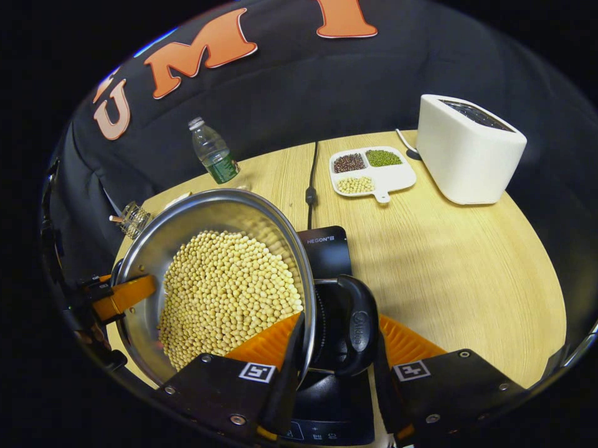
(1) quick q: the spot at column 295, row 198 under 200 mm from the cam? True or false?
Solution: false
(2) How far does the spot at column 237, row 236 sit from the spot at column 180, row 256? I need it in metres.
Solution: Approximately 0.096 m.
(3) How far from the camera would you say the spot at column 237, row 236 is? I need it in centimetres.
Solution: Depth: 22.8 cm.
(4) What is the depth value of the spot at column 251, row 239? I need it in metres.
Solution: Approximately 0.223 m.
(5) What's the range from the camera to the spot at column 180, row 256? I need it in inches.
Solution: Maybe 9.2 in.
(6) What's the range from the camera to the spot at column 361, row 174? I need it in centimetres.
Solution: About 34.0 cm from the camera.
